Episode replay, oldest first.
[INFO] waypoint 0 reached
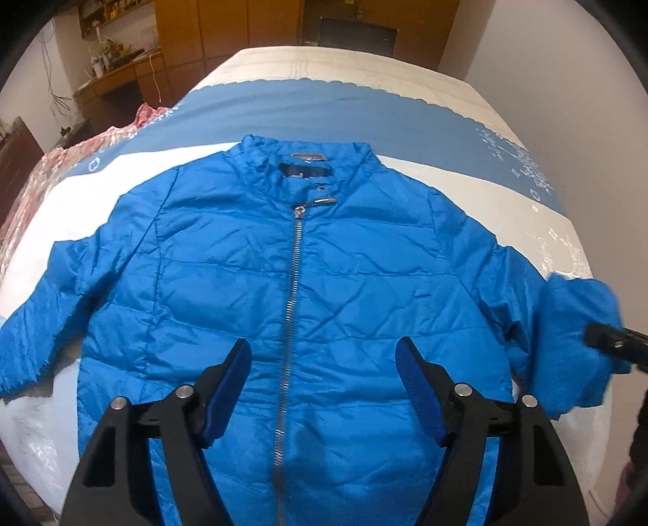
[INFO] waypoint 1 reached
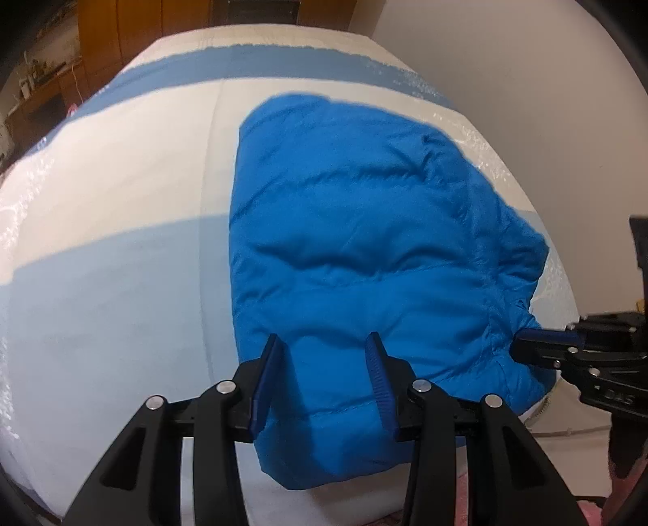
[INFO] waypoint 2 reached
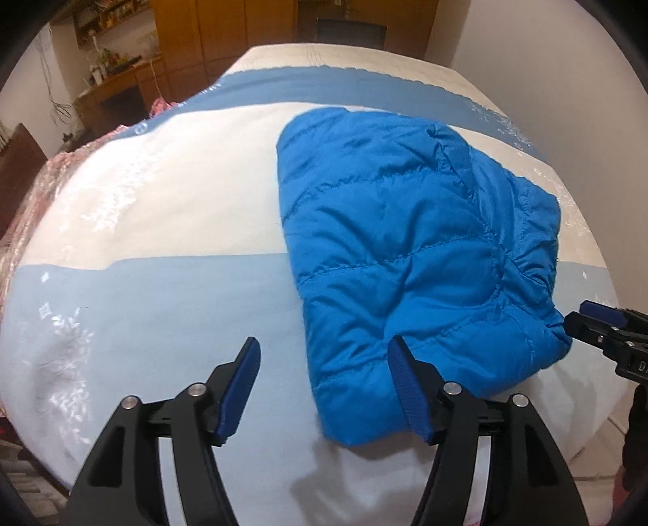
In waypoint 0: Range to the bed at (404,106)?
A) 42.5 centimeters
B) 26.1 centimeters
A)
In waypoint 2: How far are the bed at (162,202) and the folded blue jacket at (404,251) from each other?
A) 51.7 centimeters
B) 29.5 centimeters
B)
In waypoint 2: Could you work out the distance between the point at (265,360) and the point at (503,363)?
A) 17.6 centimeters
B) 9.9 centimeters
A)
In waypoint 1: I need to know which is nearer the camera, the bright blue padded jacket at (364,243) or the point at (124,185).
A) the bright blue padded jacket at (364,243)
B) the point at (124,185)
A)
